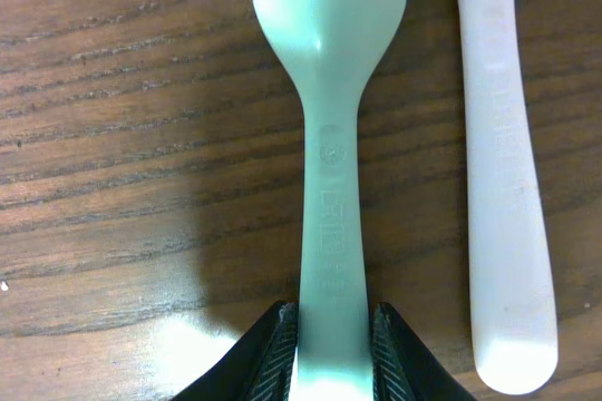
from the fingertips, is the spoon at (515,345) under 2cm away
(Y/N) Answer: N
